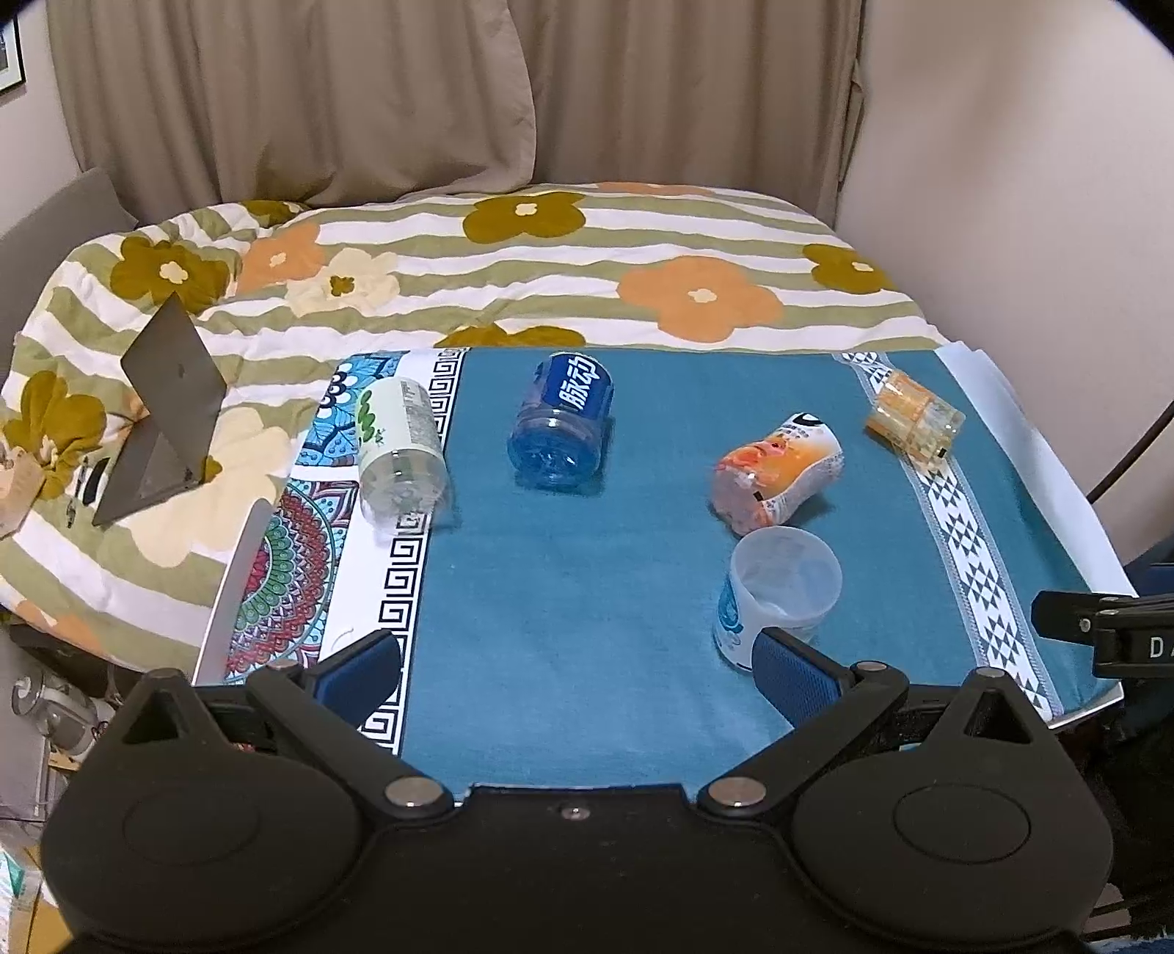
(1) If I drag the blue cup near [563, 423] straight toward the orange cup near [777, 471], which way does it move in the image, right or left?
Solution: right
(2) Splitting the photo down the middle, which half would be wrong to throw away if the green-white cup near [396, 448] is needed, left or right?
Solution: left
(3) Which way in the image would the green-white cup near [396, 448] need to slide to cover the orange cup near [777, 471], left or right?
Solution: right
